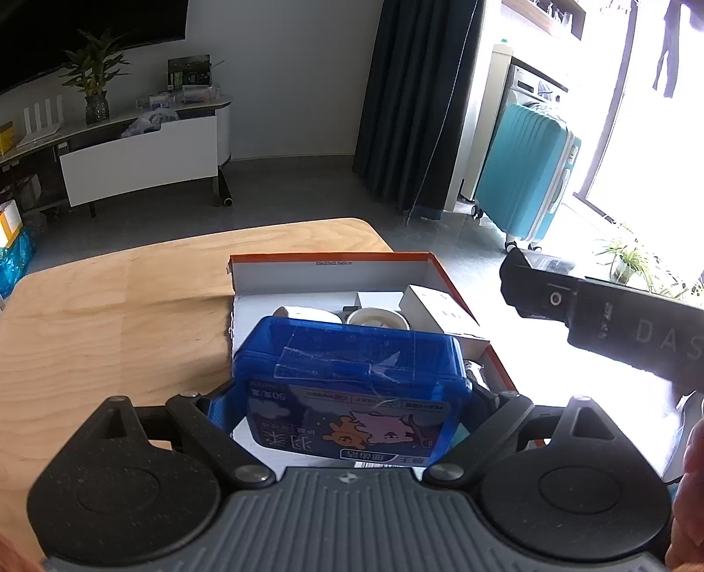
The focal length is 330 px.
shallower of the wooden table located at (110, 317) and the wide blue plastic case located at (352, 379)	The wide blue plastic case
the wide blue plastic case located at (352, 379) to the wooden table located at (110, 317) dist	0.32m
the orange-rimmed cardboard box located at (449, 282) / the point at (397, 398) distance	0.27m
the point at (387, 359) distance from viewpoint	0.12m
